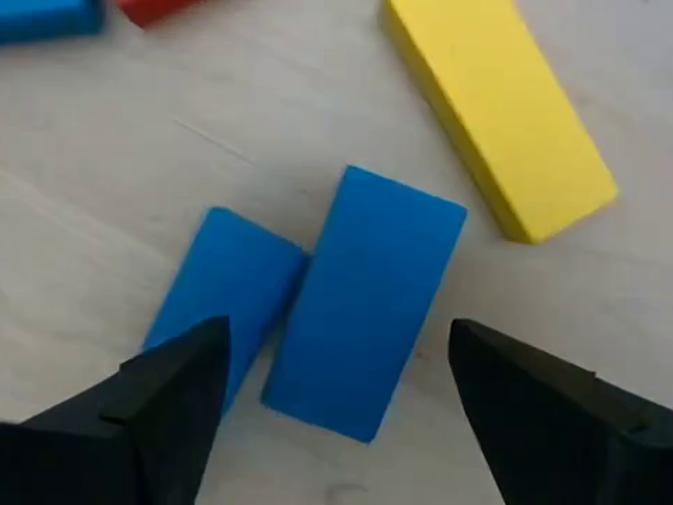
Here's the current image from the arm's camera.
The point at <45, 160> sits 12.9 cm from the camera.
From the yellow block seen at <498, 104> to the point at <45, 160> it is 12.8 cm.
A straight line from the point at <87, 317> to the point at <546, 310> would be 13.8 cm long.
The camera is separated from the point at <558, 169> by 11.7 cm.
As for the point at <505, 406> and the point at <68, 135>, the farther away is the point at <68, 135>.
